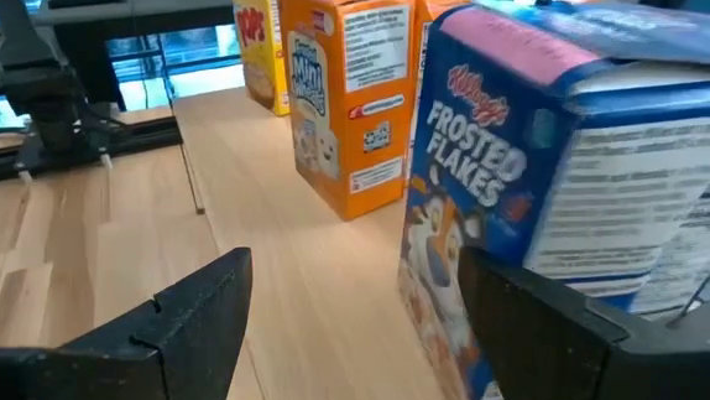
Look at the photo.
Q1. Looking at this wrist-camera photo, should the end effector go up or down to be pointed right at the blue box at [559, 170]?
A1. up

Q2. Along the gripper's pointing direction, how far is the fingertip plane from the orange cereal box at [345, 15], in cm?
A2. ~9.7 centimeters

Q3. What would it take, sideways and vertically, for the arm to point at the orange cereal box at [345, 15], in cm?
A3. left by 0.1 centimeters / up by 6.7 centimeters

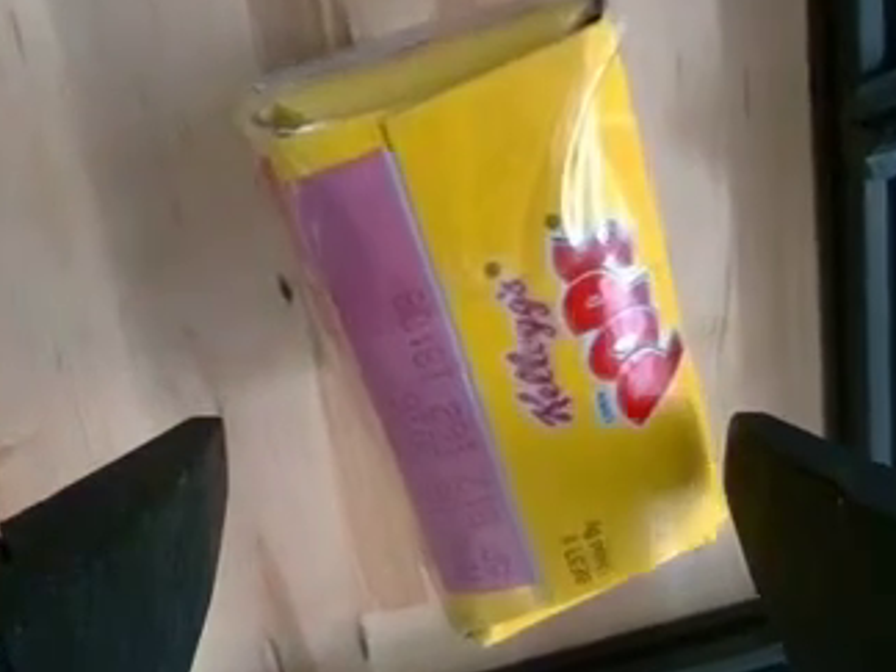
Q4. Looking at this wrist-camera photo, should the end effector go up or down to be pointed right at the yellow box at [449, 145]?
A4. up

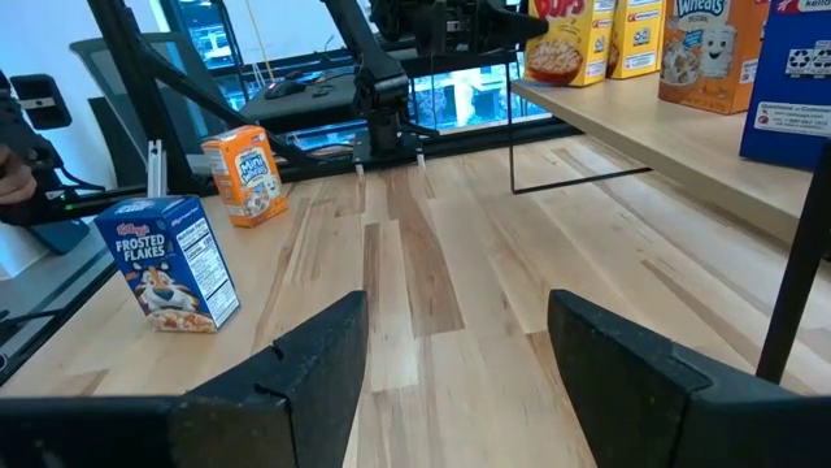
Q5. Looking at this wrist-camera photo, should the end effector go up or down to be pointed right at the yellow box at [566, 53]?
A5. up

